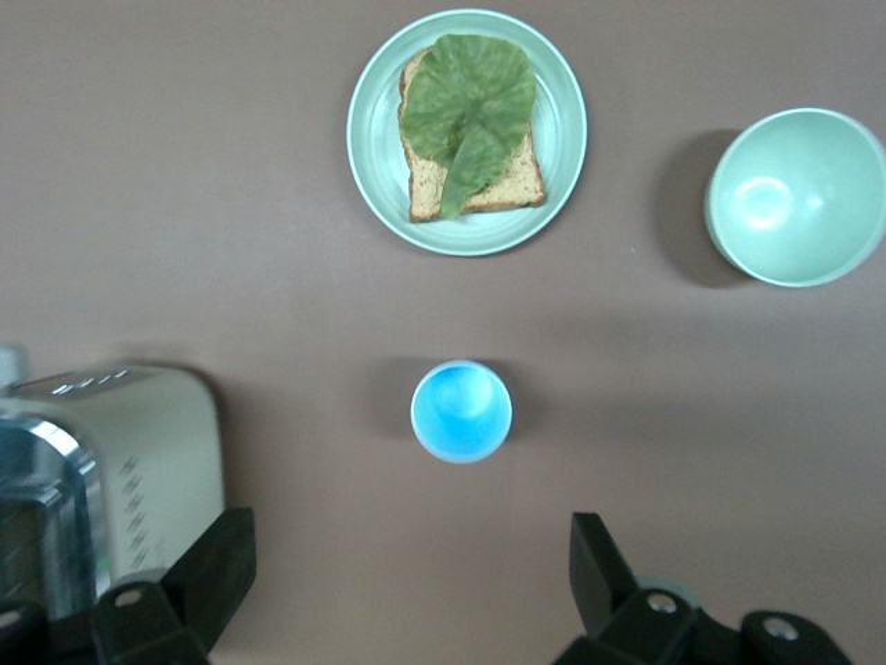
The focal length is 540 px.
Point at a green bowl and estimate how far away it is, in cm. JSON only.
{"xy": [795, 207], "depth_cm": 45.1}
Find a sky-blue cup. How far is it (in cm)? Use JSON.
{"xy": [463, 412], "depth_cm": 48.7}
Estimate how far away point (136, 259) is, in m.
0.490
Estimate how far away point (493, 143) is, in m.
0.426
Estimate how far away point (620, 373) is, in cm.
48.3
